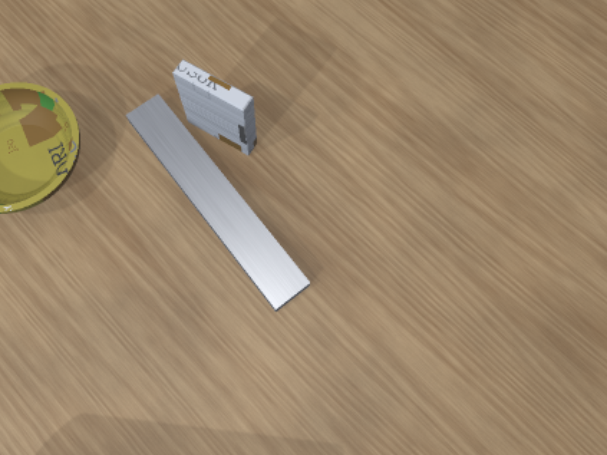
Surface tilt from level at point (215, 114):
90 deg
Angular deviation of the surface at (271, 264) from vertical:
90 deg
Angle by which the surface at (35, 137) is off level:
0 deg
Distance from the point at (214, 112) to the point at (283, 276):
10 centimeters
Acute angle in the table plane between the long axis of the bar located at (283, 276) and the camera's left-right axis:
51 deg
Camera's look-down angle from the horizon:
73 deg
